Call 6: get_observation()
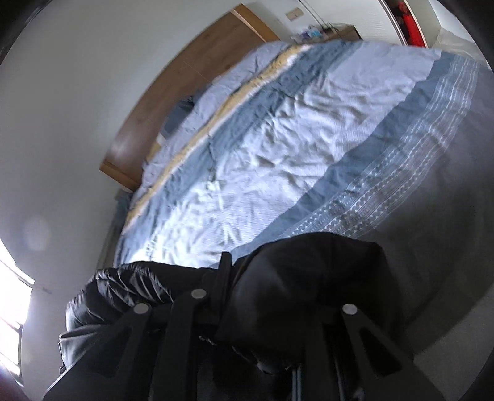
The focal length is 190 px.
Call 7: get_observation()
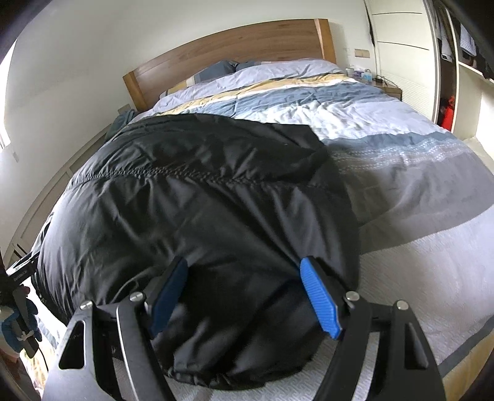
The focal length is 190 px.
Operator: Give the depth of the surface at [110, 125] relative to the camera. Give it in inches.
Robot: 60.6 in
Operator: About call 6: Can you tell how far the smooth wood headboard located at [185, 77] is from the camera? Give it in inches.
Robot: 44.0 in
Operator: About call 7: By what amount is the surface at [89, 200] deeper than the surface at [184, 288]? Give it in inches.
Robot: 1.3 in
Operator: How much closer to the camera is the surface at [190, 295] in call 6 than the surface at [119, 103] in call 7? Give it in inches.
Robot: 52.5 in
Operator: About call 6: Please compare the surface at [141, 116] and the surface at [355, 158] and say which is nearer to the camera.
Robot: The surface at [355, 158]
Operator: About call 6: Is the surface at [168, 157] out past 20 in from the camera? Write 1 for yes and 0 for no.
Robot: 1
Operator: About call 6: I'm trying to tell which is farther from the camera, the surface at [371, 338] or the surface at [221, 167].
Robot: The surface at [221, 167]
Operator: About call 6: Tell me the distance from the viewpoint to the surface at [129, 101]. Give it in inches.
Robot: 45.0 in
